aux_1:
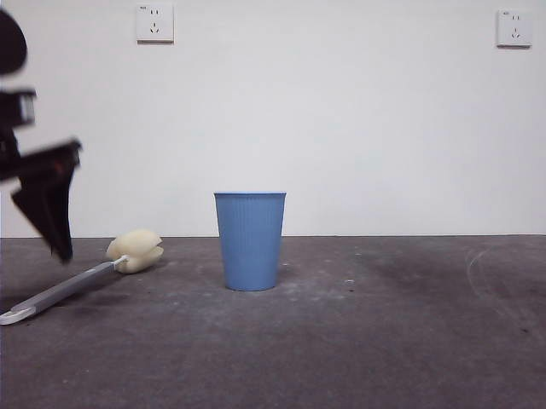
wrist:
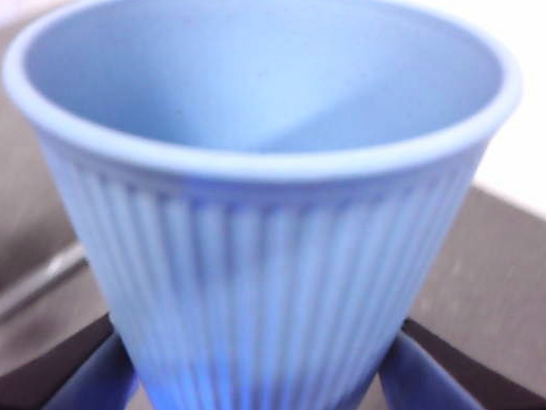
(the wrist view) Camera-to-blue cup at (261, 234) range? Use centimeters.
5.5
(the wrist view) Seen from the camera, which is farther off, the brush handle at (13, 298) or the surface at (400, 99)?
brush handle at (13, 298)
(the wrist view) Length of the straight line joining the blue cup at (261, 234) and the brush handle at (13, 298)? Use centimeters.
49.7
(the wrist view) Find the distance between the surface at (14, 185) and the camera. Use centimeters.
57.9
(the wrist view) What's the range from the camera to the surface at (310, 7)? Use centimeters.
10.2
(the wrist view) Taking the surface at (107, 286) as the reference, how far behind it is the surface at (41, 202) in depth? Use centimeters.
49.3
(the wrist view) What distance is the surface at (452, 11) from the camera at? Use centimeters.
63.3
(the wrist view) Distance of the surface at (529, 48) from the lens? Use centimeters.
60.6
